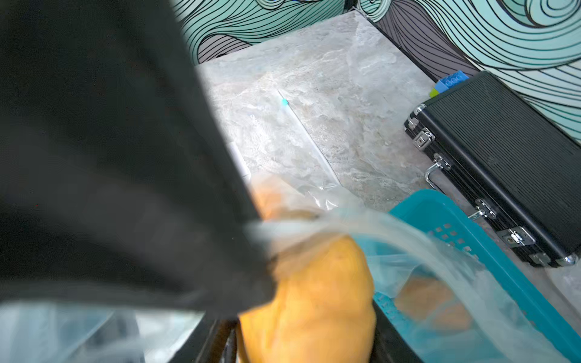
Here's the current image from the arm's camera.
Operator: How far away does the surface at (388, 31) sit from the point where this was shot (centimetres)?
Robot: around 58.1 centimetres
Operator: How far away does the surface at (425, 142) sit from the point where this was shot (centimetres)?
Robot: around 39.0 centimetres
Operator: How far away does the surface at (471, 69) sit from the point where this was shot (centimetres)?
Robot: around 44.9 centimetres
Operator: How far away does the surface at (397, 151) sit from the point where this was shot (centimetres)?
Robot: around 41.4 centimetres
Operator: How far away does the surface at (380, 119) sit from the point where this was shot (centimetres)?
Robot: around 44.6 centimetres
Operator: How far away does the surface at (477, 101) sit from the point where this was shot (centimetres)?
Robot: around 39.4 centimetres
